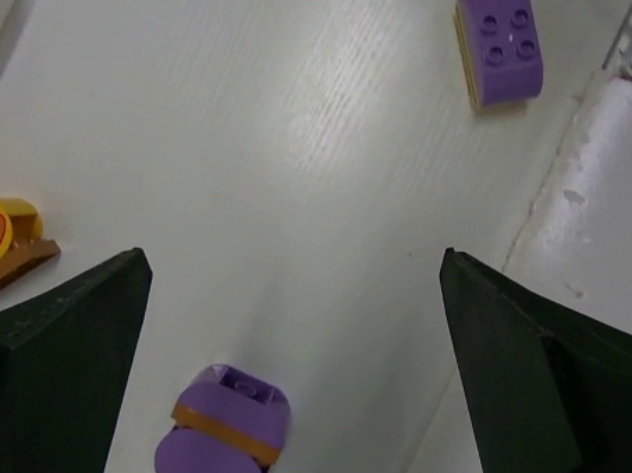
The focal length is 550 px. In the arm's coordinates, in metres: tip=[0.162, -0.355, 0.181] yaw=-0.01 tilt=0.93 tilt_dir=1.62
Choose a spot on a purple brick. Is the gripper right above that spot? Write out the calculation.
Purple brick: at (496, 18)
Going straight down, the gripper lands at: (327, 240)
Error right in the picture ≈ 0.091 m
Error up in the picture ≈ 0.113 m
Picture right, in the arm's axes = (cos(yaw), sin(yaw)) = (cos(-0.01), sin(-0.01)) = (1.000, -0.010)
Picture up, in the arm's axes = (-sin(yaw), cos(yaw)) = (0.010, 1.000)
Move = error right × picture right + error up × picture up = 0.091 × (1.000, -0.010) + 0.113 × (0.010, 1.000) = (0.092, 0.112) m
Goal = tip + move = (0.162, -0.355) + (0.092, 0.112) = (0.254, -0.243) m
Length of the move = √(0.092² + 0.112²) = 0.145 m
Lined up (within 0.02 m)? 0.145 ≥ 0.02, so no
